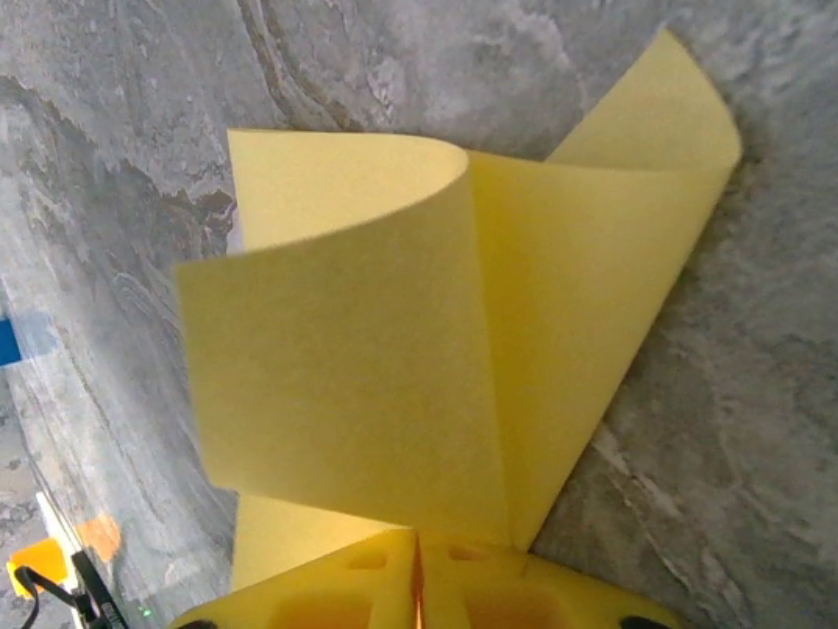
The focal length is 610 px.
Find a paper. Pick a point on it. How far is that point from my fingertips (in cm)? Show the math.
Where the fingertips would meet: at (421, 554), depth ≈ 9.3 cm
Paper: at (414, 350), depth ≈ 7.2 cm
Ahead = object depth − fingertip depth = 7.2 − 9.3 = -2.1 cm
Right of the fingertips ≈ -0.1 cm
Down from the fingertips ≈ -3.2 cm
Distance = √(ahead² + right² + down²) = √((-2.1)² + (-0.1)² + (-3.2)²) = 3.8 cm
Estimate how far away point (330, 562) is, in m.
0.078
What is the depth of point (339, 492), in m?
0.082
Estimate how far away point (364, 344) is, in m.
0.073
